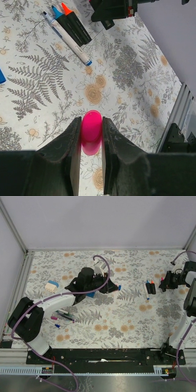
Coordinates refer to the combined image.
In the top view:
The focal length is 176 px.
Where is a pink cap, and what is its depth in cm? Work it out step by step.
Pixel: (91, 134)
Edge pixels: (91, 110), (91, 155)
Span in the image = 155 - 110 = 45 px
Actual span: about 3.3 cm
Distance from the camera = focal length * actual span / span in the image = 176 * 3.3 / 45 = 12.9 cm
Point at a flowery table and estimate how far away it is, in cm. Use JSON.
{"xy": [118, 74], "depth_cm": 45.1}
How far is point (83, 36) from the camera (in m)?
0.39
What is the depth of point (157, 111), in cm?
51.9
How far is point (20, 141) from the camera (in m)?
0.27
